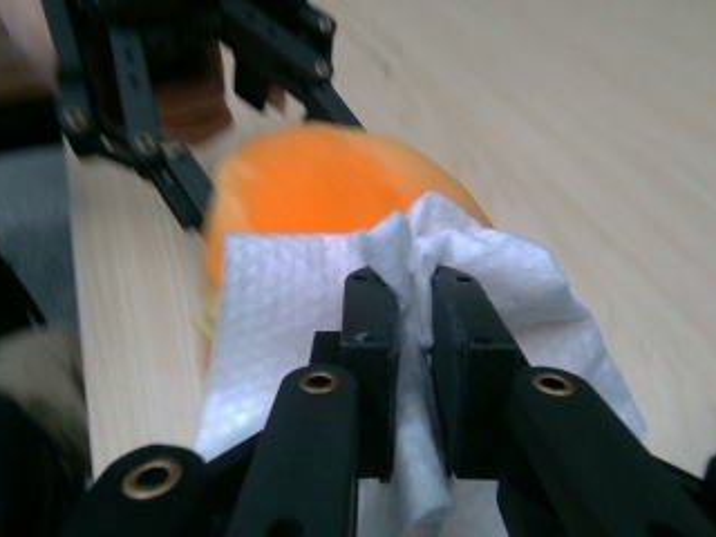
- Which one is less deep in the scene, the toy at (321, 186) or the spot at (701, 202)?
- the toy at (321, 186)
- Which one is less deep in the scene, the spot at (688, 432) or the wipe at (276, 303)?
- the wipe at (276, 303)
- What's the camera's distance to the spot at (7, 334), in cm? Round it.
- ~47 cm
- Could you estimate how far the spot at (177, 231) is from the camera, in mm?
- ~303 mm
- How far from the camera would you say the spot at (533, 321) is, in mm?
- ~114 mm
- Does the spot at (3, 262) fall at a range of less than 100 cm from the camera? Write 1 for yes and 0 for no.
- 1
